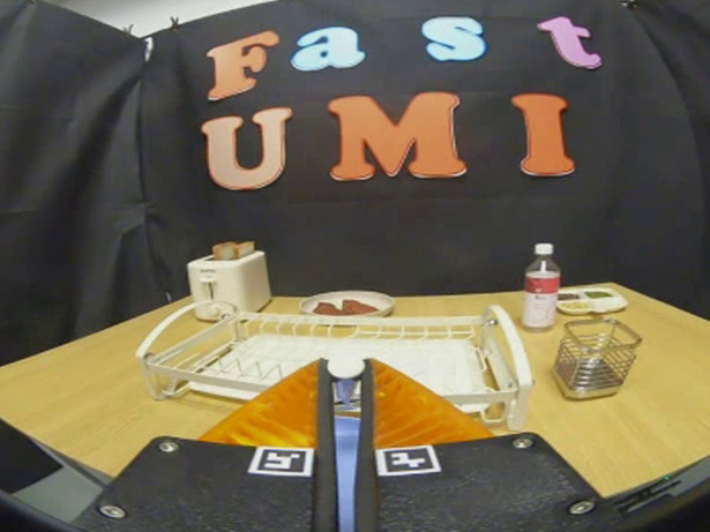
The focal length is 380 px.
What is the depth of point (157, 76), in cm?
107.6
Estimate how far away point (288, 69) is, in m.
0.968
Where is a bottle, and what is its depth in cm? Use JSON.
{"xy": [542, 277], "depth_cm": 53.3}
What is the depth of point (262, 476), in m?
0.066
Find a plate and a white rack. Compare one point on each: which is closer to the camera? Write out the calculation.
Plate: pixel (367, 297), depth ≈ 84.9 cm
White rack: pixel (460, 352), depth ≈ 51.0 cm
Depths: 51.0 < 84.9
Closer to the camera: white rack
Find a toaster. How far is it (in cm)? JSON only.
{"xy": [229, 289], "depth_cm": 70.9}
